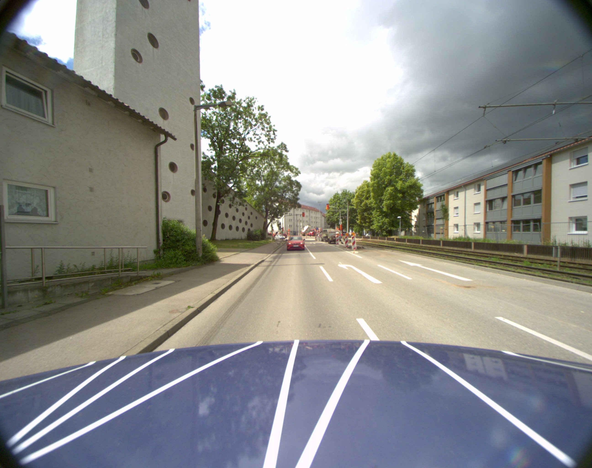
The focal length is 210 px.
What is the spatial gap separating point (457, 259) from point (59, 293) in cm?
1666

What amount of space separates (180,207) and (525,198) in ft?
116

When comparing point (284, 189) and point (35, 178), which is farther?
point (284, 189)

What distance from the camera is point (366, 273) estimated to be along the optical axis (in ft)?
28.3

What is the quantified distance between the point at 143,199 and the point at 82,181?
219cm

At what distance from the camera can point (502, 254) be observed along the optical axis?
46.0 feet

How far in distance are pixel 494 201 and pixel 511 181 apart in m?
3.10

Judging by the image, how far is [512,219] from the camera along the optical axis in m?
21.5

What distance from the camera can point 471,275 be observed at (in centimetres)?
757

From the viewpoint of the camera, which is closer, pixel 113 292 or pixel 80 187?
pixel 113 292

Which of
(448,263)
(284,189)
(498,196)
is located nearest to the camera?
(448,263)

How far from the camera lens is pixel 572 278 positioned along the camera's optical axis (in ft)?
22.9

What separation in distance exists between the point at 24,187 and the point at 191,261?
5421mm

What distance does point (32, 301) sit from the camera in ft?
14.3

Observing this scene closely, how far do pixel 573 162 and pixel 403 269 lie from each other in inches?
801

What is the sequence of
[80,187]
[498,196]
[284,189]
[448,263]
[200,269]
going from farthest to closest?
1. [284,189]
2. [498,196]
3. [448,263]
4. [200,269]
5. [80,187]

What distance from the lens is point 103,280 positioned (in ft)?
21.0

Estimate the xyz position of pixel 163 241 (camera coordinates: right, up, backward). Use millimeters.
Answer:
(-6265, -244, -9753)

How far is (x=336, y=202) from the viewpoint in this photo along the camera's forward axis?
67.7 m

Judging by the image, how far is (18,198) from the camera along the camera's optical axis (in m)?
5.35

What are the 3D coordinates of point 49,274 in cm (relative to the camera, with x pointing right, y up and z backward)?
(-695, -108, -583)

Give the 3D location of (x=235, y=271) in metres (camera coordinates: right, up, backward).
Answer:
(-2.70, -1.52, -9.05)

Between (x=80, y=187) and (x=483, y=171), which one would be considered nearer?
(x=80, y=187)
